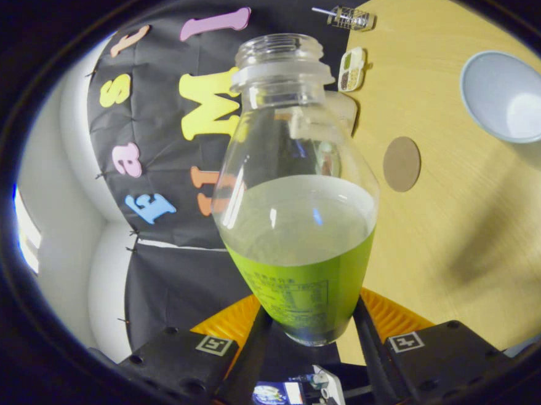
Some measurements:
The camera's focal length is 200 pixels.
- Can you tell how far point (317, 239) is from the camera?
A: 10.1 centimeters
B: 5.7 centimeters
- B: 5.7 centimeters
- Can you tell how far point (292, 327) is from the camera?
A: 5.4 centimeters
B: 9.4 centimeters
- B: 9.4 centimeters
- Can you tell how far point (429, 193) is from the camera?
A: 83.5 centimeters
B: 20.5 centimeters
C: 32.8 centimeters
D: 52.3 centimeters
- B: 20.5 centimeters
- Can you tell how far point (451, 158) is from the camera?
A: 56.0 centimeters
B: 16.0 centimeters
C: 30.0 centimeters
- B: 16.0 centimeters
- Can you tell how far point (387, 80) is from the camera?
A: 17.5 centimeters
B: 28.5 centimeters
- B: 28.5 centimeters
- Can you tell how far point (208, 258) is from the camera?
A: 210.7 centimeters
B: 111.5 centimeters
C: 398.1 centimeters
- B: 111.5 centimeters
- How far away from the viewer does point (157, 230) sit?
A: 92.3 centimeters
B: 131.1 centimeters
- B: 131.1 centimeters
